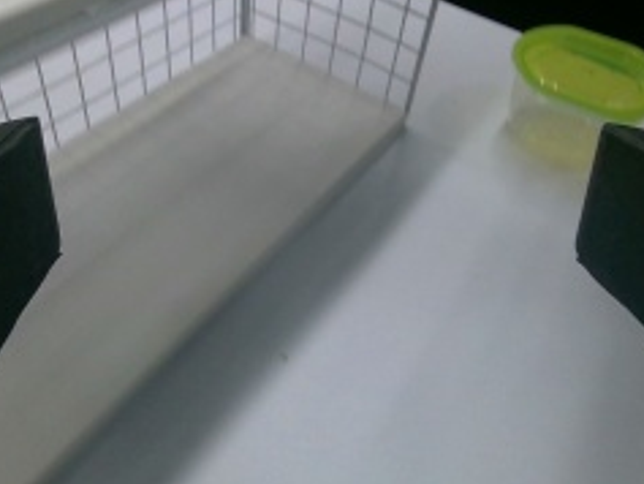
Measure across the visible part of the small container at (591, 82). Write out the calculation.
Real span: about 9.7 cm
Opposite edges: (562, 165), (605, 36)
Span in the image = sqrt((605 - 562)^2 + (165 - 36)^2) = 136 px
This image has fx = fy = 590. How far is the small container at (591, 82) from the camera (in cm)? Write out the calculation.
Depth = focal length * real span / span in the image = 590 * 9.7 / 136 = 42.1 cm
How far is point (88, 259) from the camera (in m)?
0.313
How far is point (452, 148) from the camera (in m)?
0.424
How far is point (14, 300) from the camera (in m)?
0.080
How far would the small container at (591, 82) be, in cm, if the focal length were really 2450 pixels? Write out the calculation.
Depth = focal length * real span / span in the image = 2450 * 9.7 / 136 = 174.7 cm
